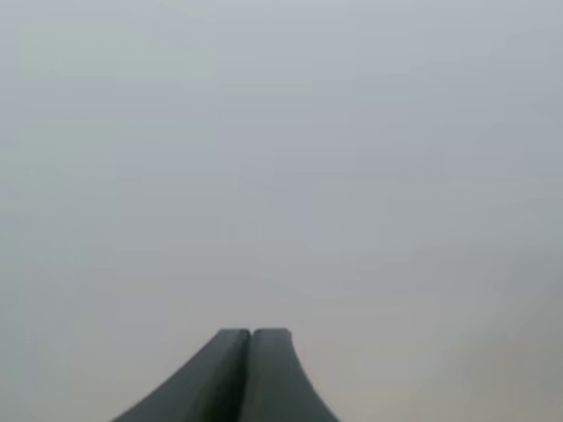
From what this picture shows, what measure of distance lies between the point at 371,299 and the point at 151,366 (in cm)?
21.7

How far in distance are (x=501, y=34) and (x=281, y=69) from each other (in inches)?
6.72

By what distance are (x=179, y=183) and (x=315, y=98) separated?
0.449ft

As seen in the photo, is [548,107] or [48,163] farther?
[48,163]

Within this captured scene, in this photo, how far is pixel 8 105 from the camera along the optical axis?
0.520 meters

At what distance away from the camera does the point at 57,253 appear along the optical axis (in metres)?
0.550

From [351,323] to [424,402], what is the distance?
0.100 meters

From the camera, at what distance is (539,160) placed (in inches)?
17.96

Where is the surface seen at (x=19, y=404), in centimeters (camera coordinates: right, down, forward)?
(-25.7, 19.1, 59.6)

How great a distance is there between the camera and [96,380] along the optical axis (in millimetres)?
575

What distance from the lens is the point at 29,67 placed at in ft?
1.663

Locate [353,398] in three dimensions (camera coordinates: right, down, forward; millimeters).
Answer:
(65, 171, 534)

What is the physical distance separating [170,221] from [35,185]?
4.88 inches

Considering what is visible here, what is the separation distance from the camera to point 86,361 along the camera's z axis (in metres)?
0.573

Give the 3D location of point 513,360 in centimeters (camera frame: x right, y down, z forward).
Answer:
(20.1, 13.0, 49.9)

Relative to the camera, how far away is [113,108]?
50.7 cm

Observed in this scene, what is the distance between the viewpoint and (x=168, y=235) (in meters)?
0.527

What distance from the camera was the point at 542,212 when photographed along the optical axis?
1.528ft

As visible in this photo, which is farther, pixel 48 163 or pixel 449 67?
pixel 48 163

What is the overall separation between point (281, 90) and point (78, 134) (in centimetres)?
17.9

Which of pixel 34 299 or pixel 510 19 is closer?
pixel 510 19
